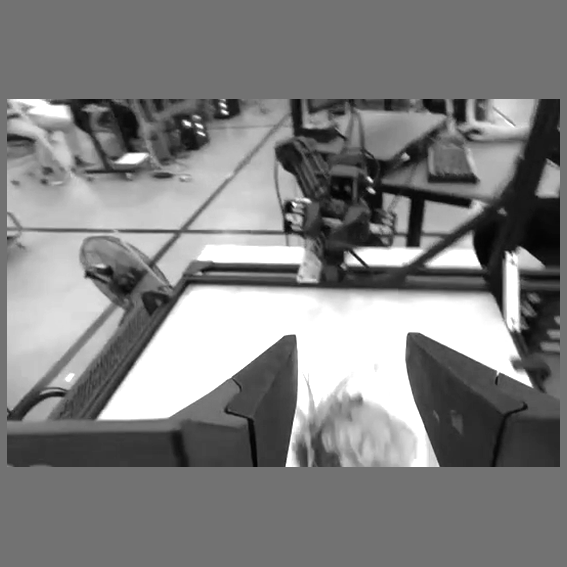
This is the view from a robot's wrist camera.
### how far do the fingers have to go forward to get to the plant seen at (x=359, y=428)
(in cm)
about 17.6 centimeters

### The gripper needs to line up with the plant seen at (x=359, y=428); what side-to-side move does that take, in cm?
3.2 centimeters to the right

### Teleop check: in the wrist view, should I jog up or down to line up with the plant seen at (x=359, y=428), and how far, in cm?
20.1 centimeters down

